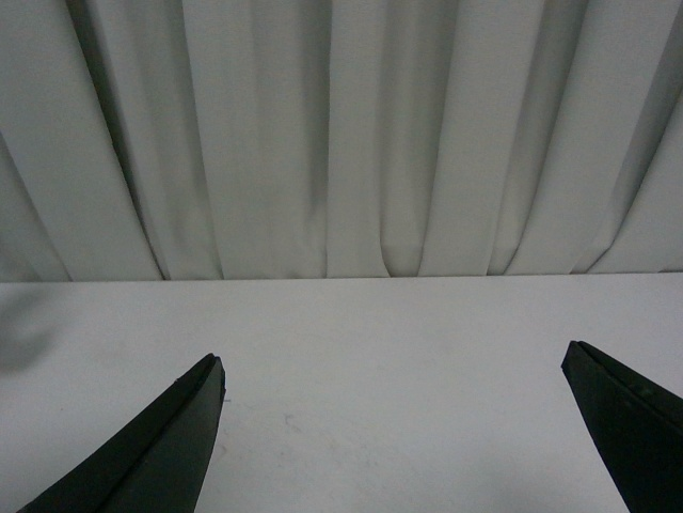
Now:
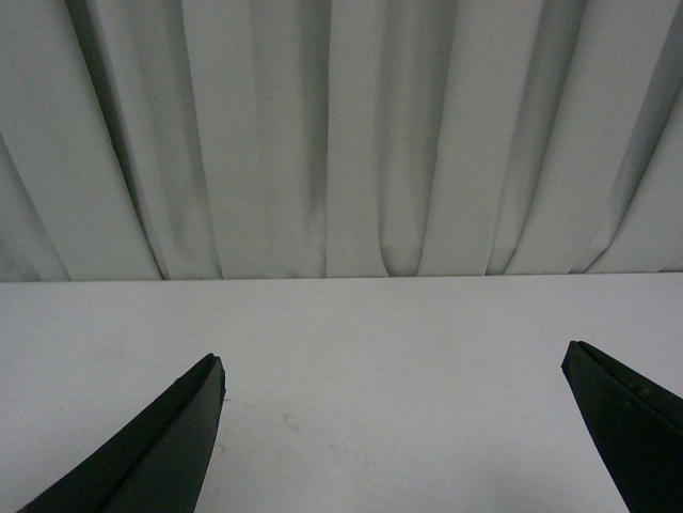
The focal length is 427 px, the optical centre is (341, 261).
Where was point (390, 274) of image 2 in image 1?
[391, 274]
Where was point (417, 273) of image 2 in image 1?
[418, 273]
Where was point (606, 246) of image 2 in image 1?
[607, 246]
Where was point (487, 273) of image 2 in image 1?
[488, 273]
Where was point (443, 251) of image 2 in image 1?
[444, 251]
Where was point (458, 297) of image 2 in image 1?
[459, 298]
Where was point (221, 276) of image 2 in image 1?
[221, 276]
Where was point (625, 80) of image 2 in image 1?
[627, 80]
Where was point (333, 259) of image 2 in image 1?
[334, 259]
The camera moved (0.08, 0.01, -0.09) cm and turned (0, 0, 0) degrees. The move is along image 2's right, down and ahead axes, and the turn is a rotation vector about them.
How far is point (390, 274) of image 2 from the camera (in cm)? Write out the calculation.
In image 1: (391, 274)
Lens distortion: small
With the camera's turn undone = (391, 274) rotated by (0, 0, 0) degrees = (391, 274)
Parallax in x = 391 - 390 = 1 px, too small to triangulate
Estimated depth ~ 60.7 cm
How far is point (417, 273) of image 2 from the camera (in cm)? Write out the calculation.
In image 1: (418, 273)
Lens distortion: small
With the camera's turn undone = (418, 273) rotated by (0, 0, 0) degrees = (418, 273)
Parallax in x = 418 - 417 = 1 px, too small to triangulate
Estimated depth ~ 60.6 cm
